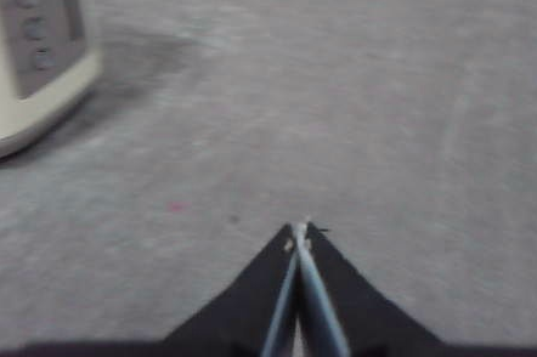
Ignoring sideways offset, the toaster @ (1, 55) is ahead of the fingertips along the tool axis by 0.216 metres.
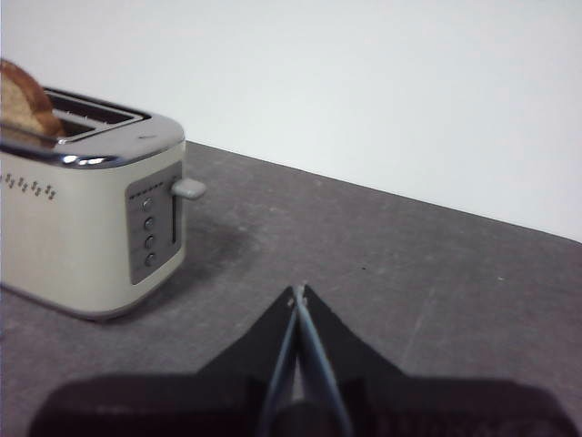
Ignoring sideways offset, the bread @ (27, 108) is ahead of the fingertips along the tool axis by 0.260 metres.
